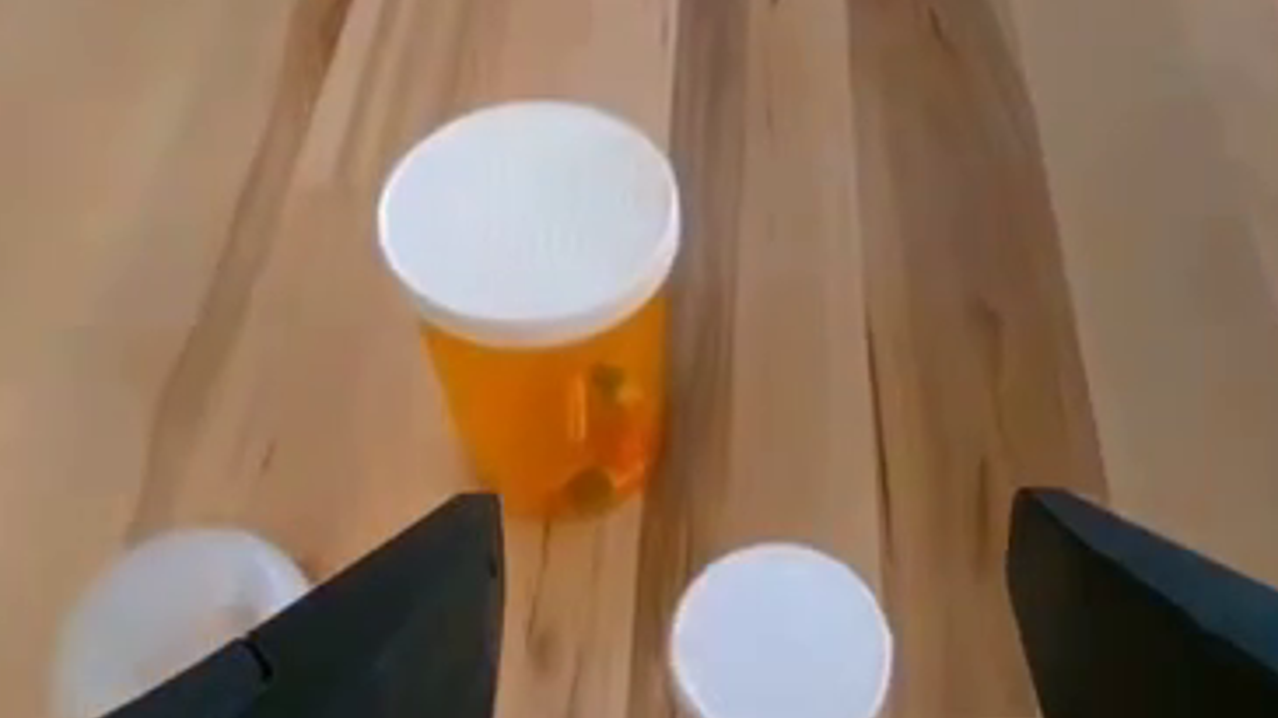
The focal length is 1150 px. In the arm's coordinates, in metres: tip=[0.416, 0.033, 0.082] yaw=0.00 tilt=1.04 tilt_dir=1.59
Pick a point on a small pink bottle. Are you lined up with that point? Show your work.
Small pink bottle: pixel (779, 688)
Spot straight below the gripper: (764, 668)
Gap right in the picture ≈ 0.002 m
Gap up in the picture ≈ -0.002 m
Picture right, in the arm's axes = (cos(yaw), sin(yaw)) = (cos(0.00), sin(0.00)) = (1.000, 0.000)
Picture up, in the arm's axes = (-sin(yaw), cos(yaw)) = (0.000, 1.000)
Move = gap right × picture right + gap up × picture up = 0.002 × (1.000, 0.000) + (-0.002) × (0.000, 1.000) = (0.002, -0.002) m
Goal = tip + move = (0.416, 0.033) + (0.002, -0.002) = (0.418, 0.031) m
Length of the move = √(0.002² + (-0.002)²) = 0.003 m
Lined up (within 0.02 m)? 0.003 < 0.02, so yes
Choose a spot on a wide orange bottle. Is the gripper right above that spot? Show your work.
Wide orange bottle: pixel (526, 302)
Spot straight below the gripper: (764, 668)
Gap right in the picture ≈ -0.032 m
Gap up in the picture ≈ 0.052 m
Picture right, in the arm's axes = (cos(yaw), sin(yaw)) = (cos(0.00), sin(0.00)) = (1.000, 0.000)
Picture up, in the arm's axes = (-sin(yaw), cos(yaw)) = (0.000, 1.000)
Move = gap right × picture right + gap up × picture up = -0.032 × (1.000, 0.000) + 0.052 × (0.000, 1.000) = (-0.032, 0.052) m
Goal = tip + move = (0.416, 0.033) + (-0.032, 0.052) = (0.384, 0.085) m
Length of the move = √((-0.032)² + 0.052²) = 0.061 m
Lined up (within 0.02 m)? 0.061 ≥ 0.02, so no
